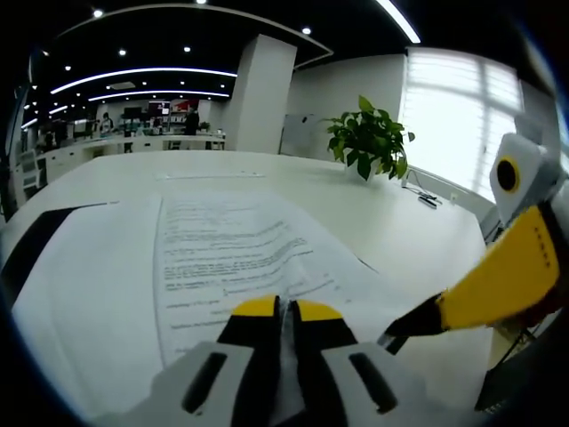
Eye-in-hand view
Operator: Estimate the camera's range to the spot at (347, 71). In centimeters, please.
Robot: Approximately 242 centimeters.
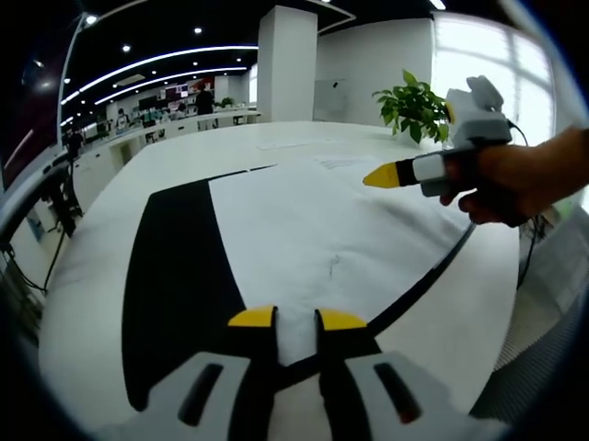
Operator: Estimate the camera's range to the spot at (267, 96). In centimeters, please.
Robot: Approximately 242 centimeters.
